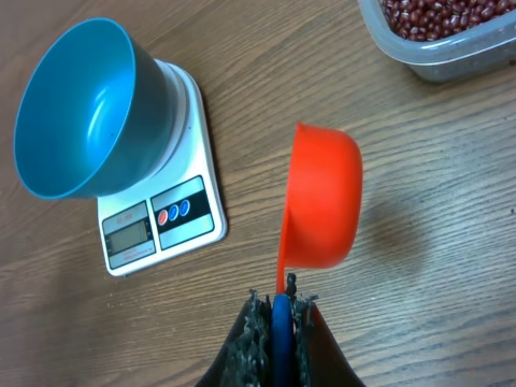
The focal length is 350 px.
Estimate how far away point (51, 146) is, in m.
0.353
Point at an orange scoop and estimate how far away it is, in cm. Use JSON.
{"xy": [327, 171], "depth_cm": 13.0}
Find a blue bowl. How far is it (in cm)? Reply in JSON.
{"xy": [95, 114], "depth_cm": 37.6}
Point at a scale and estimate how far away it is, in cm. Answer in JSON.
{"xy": [161, 218], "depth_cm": 34.2}
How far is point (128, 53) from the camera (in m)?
0.338
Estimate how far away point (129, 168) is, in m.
0.294
